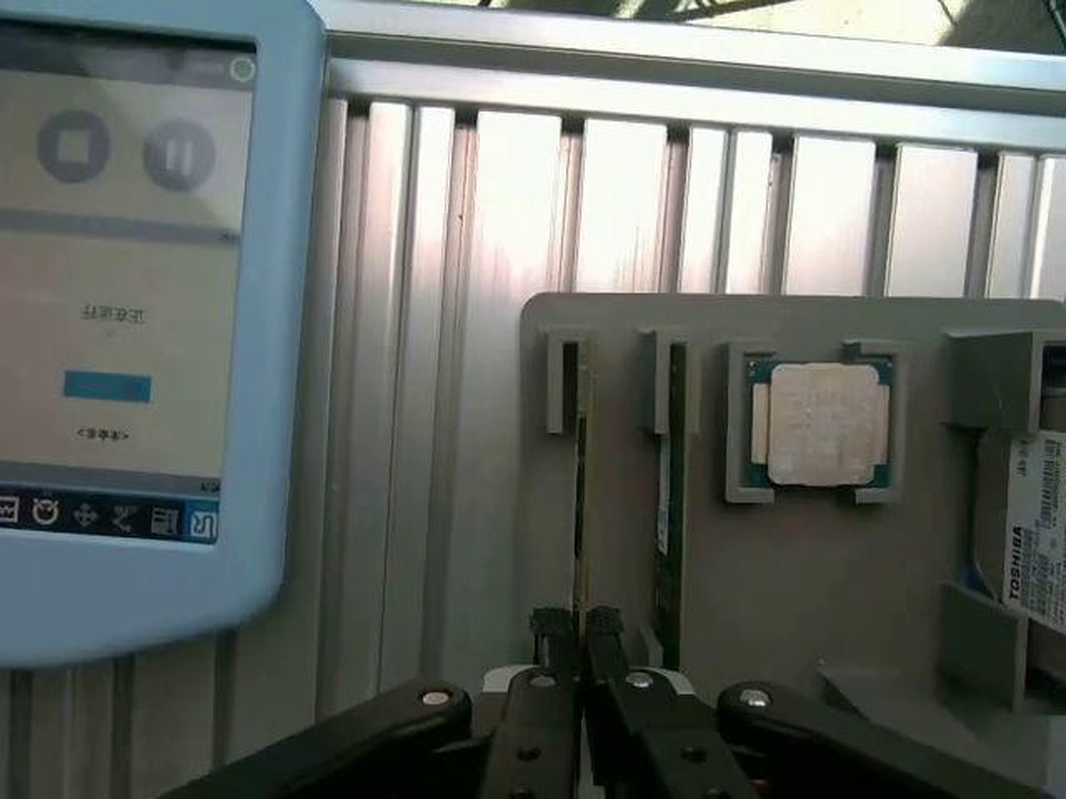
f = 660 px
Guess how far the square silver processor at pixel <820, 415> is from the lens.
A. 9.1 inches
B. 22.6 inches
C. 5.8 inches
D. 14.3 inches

A

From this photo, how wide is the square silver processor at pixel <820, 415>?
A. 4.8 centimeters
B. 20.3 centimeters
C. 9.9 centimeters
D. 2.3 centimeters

A

